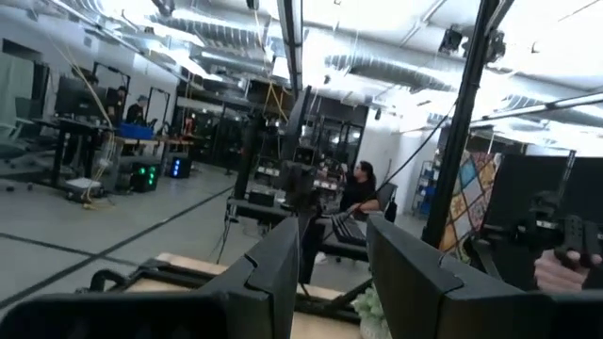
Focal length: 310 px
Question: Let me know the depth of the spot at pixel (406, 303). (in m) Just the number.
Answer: 0.08

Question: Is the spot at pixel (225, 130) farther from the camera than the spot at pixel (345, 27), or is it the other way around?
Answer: spot at pixel (225, 130)

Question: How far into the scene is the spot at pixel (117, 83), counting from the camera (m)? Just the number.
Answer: 4.92

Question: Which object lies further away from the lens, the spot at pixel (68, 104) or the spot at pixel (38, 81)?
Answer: spot at pixel (38, 81)

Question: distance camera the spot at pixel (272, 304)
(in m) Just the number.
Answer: 0.06

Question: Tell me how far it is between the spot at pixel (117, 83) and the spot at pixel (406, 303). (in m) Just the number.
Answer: 5.92

